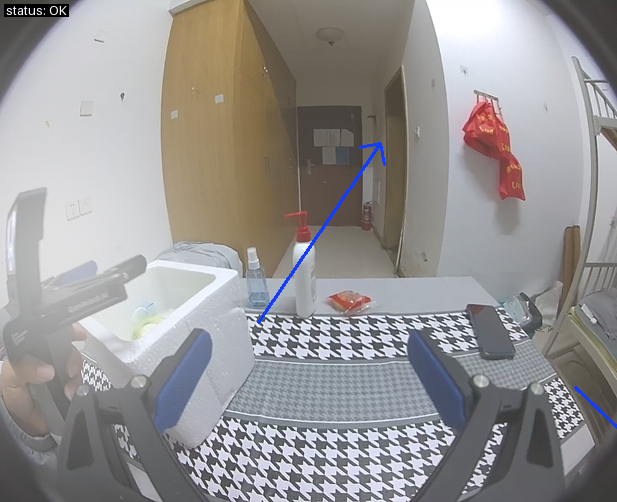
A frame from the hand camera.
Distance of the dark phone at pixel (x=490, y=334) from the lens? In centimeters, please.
33.6 centimeters
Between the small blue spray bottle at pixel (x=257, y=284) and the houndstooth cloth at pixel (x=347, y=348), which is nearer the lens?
The houndstooth cloth
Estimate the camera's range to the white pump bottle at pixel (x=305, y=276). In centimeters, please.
42.5 centimeters
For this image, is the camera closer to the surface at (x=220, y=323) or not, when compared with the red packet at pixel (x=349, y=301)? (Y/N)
Y
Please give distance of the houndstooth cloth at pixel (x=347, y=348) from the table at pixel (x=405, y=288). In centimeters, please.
25.4 centimeters
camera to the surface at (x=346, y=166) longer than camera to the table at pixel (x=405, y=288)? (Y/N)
Y
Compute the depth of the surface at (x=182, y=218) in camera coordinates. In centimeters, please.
151.0 centimeters
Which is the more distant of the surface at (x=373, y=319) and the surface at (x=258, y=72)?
The surface at (x=258, y=72)
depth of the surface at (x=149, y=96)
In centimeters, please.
102.1 centimeters
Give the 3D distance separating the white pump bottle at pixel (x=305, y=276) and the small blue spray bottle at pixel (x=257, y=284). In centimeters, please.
11.6 centimeters
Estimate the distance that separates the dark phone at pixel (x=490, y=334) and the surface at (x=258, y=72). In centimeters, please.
221.3 centimeters
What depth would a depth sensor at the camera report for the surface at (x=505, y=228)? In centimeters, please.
116.1 centimeters
